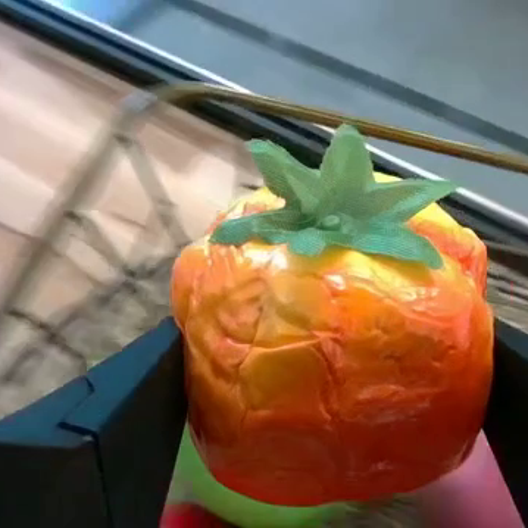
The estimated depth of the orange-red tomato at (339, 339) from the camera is 7.7 centimeters.
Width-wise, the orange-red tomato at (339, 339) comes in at 5.5 centimeters.
